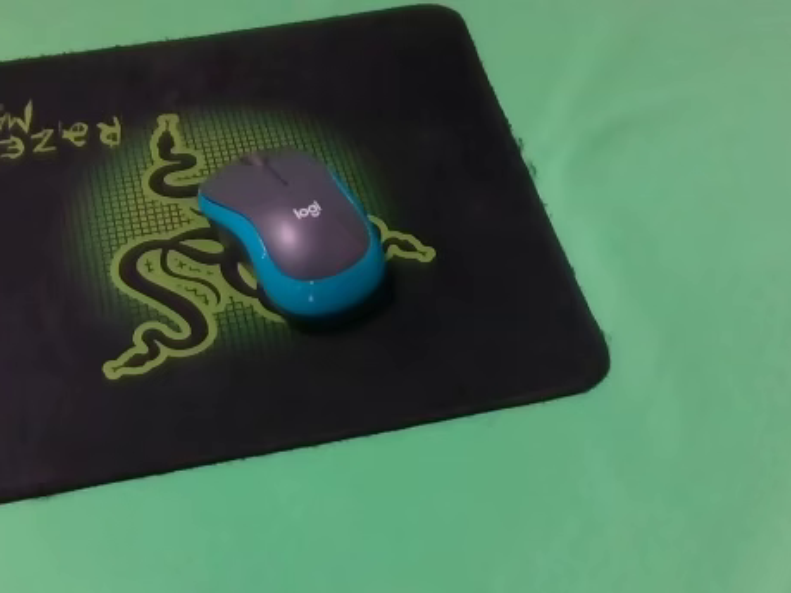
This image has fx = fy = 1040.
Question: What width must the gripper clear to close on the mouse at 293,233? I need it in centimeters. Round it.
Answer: 5

